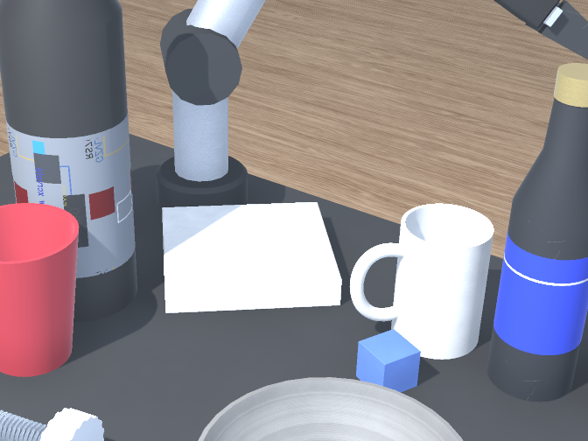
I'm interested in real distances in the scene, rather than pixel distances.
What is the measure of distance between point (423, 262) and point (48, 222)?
0.270 m

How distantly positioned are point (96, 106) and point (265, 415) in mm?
241

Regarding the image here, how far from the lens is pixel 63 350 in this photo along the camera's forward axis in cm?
72.1

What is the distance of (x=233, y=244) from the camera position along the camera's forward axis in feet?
2.735

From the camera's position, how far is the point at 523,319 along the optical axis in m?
0.682

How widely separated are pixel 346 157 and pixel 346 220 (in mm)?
1678

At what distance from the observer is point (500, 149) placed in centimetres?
266.3

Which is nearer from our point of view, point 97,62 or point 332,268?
point 97,62

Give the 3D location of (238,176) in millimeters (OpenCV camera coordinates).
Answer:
(-51, -40, 922)

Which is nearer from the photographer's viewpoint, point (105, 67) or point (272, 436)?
point (272, 436)

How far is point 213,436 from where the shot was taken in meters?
0.616

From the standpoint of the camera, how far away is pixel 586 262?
65.9 cm

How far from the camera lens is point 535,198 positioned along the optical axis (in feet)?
2.126

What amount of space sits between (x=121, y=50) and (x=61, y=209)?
0.397 ft

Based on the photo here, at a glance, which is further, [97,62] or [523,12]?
[523,12]

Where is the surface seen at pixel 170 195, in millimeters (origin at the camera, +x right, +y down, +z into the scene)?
(-111, -22, 908)

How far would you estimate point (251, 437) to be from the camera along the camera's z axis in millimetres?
638

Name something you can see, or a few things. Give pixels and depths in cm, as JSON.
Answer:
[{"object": "block", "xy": [388, 361], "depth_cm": 69.2}, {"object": "bottle", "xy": [552, 248], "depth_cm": 65.0}, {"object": "mug", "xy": [434, 279], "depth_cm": 71.6}, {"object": "cup", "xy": [24, 290], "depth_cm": 66.8}]
